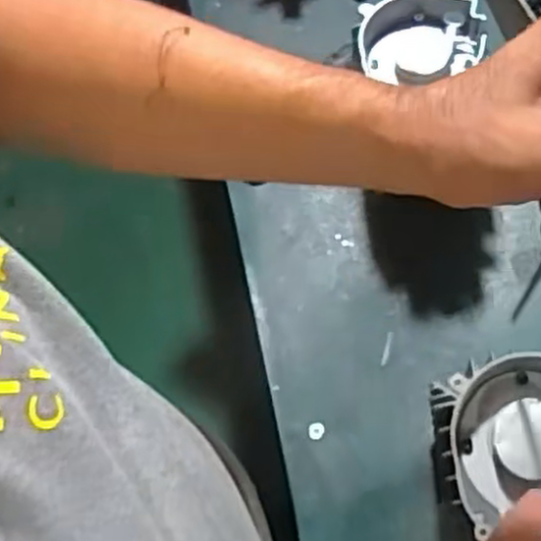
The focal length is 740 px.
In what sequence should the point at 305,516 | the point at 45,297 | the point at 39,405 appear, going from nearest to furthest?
the point at 39,405 < the point at 45,297 < the point at 305,516

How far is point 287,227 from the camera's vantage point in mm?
804

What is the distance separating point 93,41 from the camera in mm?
342

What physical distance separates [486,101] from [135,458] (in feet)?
0.64

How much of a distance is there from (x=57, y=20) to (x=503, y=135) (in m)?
0.21

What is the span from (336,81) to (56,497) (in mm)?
181

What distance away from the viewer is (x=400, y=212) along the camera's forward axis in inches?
30.79

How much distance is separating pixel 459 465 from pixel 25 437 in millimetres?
325

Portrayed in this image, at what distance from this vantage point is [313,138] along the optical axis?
1.040 ft

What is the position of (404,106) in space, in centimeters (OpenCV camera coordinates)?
(5.4, -6.6, 29.2)

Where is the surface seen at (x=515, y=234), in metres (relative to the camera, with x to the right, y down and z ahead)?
(0.257, -0.036, 0.749)

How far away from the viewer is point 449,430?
1.653ft

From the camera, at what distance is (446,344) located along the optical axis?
28.59 inches

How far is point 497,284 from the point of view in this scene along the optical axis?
0.74m

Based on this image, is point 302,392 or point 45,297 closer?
point 45,297

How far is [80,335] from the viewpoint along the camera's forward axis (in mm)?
313

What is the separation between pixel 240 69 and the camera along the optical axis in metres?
0.33

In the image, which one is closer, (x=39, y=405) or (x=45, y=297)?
(x=39, y=405)

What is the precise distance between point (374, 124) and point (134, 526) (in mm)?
171

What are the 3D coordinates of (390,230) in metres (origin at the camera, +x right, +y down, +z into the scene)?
(0.128, -0.043, 0.779)

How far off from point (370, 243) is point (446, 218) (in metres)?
0.08

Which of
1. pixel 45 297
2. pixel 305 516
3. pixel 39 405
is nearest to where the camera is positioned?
pixel 39 405
